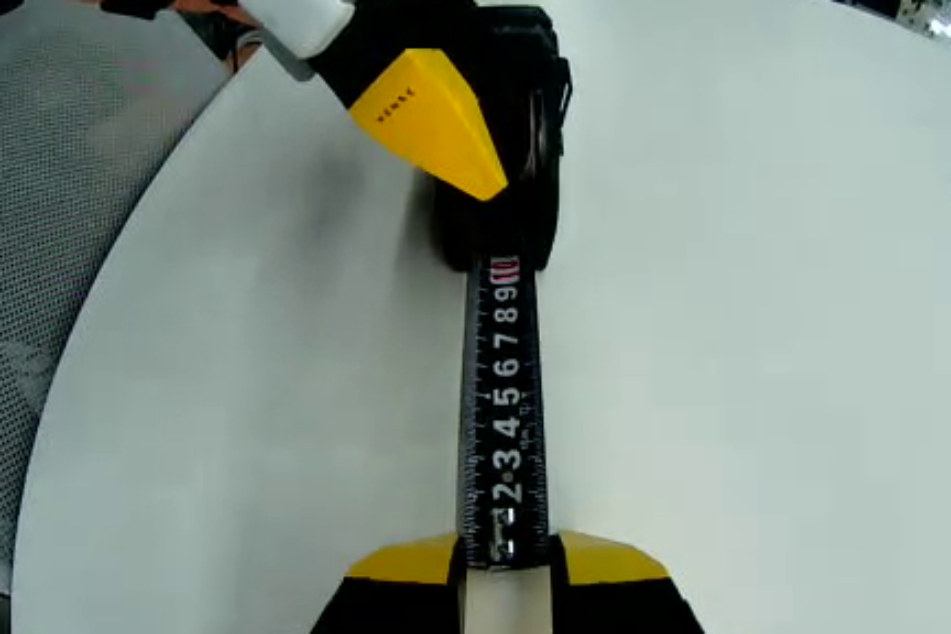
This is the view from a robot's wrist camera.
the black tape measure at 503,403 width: 23 millimetres
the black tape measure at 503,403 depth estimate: 132 millimetres
